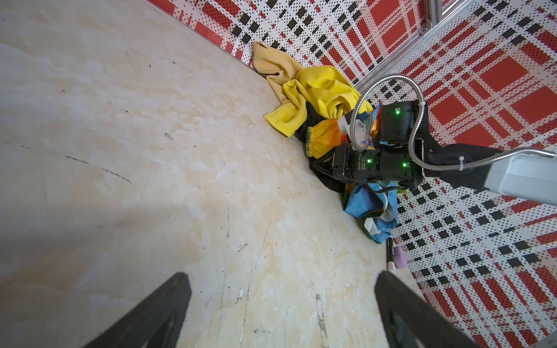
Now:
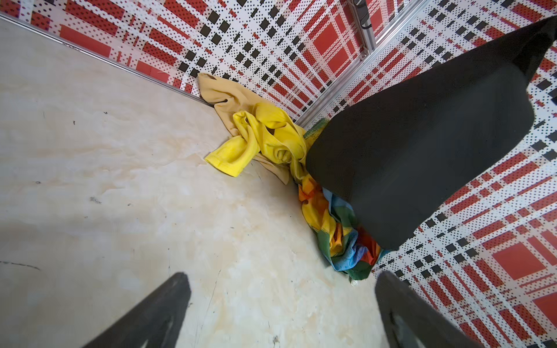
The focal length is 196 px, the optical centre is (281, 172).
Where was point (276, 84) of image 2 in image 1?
[324, 57]
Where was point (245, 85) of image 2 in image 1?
[293, 56]
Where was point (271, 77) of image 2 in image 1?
[319, 49]
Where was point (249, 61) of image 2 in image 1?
[300, 28]
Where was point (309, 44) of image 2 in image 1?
[366, 13]
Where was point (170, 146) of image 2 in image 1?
[225, 102]
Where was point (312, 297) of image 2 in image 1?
[350, 269]
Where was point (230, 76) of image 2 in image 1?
[279, 45]
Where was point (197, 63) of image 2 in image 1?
[250, 27]
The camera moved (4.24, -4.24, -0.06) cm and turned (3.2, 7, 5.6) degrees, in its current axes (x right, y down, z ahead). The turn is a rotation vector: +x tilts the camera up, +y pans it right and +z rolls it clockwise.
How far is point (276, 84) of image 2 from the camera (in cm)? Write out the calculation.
Same point in image 1: (324, 57)
Lens distortion: small, but non-square pixels can throw off triangulation
Depth by eye ≈ 67.4 cm
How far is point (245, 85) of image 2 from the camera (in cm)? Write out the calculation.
Same point in image 1: (293, 56)
Lens distortion: small, but non-square pixels can throw off triangulation
Depth by eye ≈ 62.6 cm
